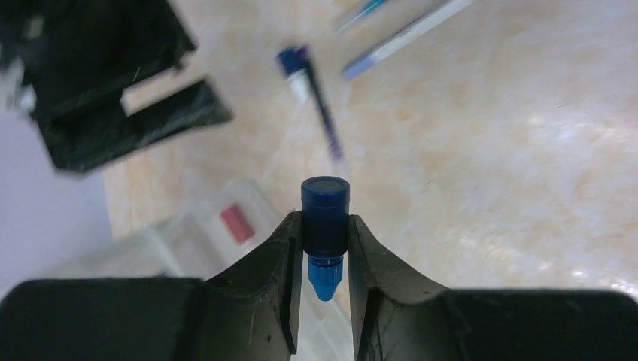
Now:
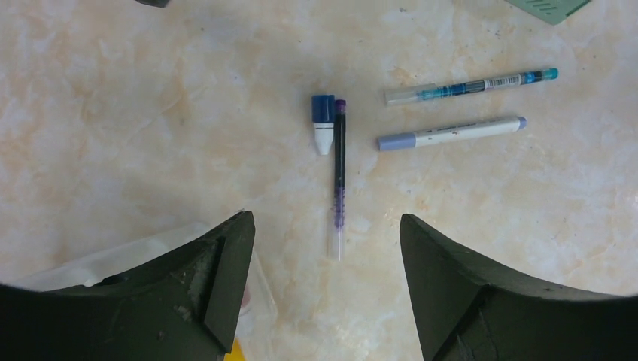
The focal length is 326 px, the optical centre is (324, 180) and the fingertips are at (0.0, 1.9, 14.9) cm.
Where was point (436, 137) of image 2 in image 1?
[392, 44]
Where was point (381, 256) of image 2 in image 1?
[384, 173]
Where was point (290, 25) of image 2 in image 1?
out of view
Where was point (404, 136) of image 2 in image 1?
[363, 56]
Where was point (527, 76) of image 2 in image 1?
out of view
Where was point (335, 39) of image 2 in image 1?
out of view
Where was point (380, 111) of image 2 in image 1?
[338, 42]
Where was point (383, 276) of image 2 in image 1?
[391, 191]
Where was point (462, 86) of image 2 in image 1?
out of view
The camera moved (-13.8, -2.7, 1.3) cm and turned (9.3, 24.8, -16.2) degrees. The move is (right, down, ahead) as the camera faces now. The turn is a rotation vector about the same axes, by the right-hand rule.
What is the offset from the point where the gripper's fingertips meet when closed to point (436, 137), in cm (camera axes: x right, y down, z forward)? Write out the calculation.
Match in image 1: (392, 44)
Lens distortion: small
Corrected for the turn = (392, 44) rotated by (-9.3, -24.8, 16.2) degrees = (277, 107)
Disparity in x = 277 - 436 = -159 px
Pixels from centre = 277 - 324 = -47 px
Depth = (focal length × move right - pixels from centre × move ahead) / disparity = (326 × (-13.8) - (-47) × 1.3) / (-159) = (-4498.8 - (-61.1)) / (-159) = -4437.7 / (-159) = 27.9 cm
Right of the camera = (x - centre x) × depth / focal length = (436 - 324) × 27.9 / 326 = 9.6 cm
Down from the camera = (y - centre y) × depth / focal length = (137 - 180) × 27.9 / 326 = -3.7 cm
Offset = (right, down, depth) - fingertips = (9.6, -3.7, 27.9) - (0.0, 1.9, 14.9) = (9.6, -5.6, 13.0) cm
Would closing now pinch that exact spot? no
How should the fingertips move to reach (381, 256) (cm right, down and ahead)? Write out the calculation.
Match in image 1: (384, 173)
Lens distortion: small
Corrected for the turn = (384, 173) rotated by (-9.3, -24.8, 16.2) degrees = (234, 224)
Disparity in x = 234 - 381 = -147 px
Pixels from centre = 234 - 324 = -90 px
Depth = (focal length × move right - pixels from centre × move ahead) / disparity = (326 × (-13.8) - (-90) × 1.3) / (-147) = (-4498.8 - (-117)) / (-147) = -4381.8 / (-147) = 29.8 cm
Right of the camera = (x - centre x) × depth / focal length = (381 - 324) × 29.8 / 326 = 5.2 cm
Down from the camera = (y - centre y) × depth / focal length = (256 - 180) × 29.8 / 326 = 6.9 cm
Offset = (right, down, depth) - fingertips = (5.2, 6.9, 29.8) - (0.0, 1.9, 14.9) = (5.2, 5.0, 14.9) cm
Would closing now pinch that exact spot? no
